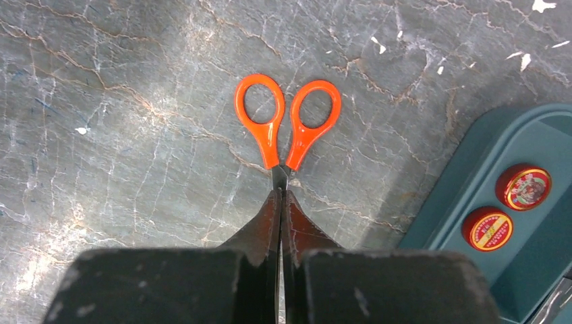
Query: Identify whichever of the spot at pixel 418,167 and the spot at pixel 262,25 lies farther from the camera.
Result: the spot at pixel 418,167
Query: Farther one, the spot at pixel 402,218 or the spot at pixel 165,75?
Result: the spot at pixel 402,218
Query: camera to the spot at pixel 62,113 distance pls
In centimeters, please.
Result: 14.1 cm
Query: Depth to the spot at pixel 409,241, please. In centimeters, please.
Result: 16.2 cm
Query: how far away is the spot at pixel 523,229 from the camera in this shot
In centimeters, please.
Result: 17.2 cm
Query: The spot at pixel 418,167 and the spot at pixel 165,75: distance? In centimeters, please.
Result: 13.7 cm
